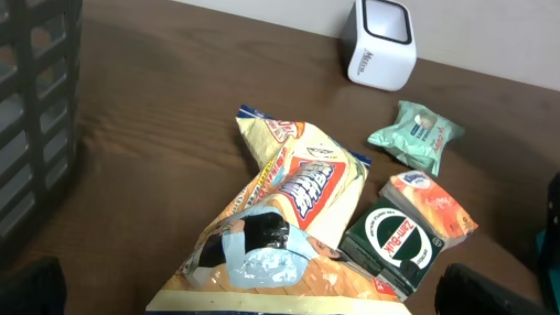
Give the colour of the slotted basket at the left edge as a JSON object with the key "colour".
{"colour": "dark grey"}
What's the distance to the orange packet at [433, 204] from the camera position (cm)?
32.1
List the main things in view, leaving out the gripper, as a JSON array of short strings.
["large snack bag", "small dark box labelled Zam-Buk", "small orange packet or box", "small shiny packet", "white device with rounded corners", "slotted basket", "table", "wall"]
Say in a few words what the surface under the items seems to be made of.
Dark brown wood
